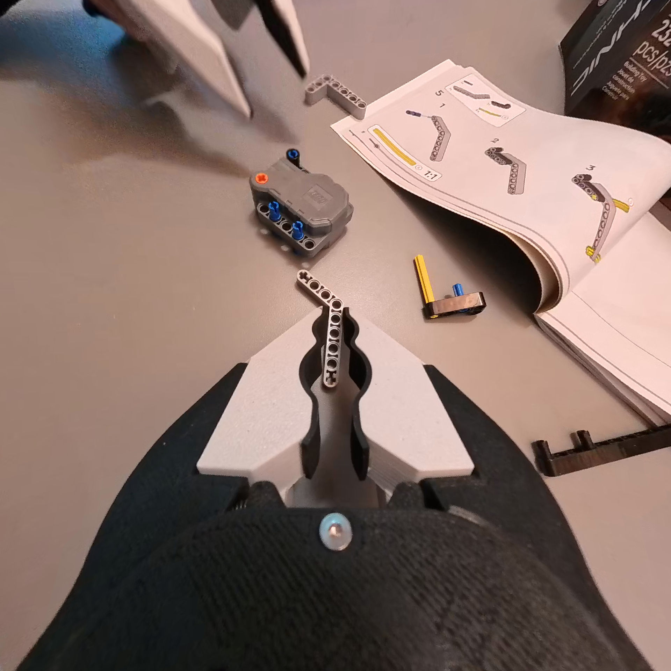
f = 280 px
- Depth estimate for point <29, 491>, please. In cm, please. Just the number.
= 11.9
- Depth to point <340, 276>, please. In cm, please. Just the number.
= 16.3
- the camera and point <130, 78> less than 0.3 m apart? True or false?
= true
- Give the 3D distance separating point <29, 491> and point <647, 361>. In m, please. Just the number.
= 0.315
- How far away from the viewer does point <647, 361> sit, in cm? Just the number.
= 16.1
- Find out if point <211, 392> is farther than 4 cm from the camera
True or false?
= true
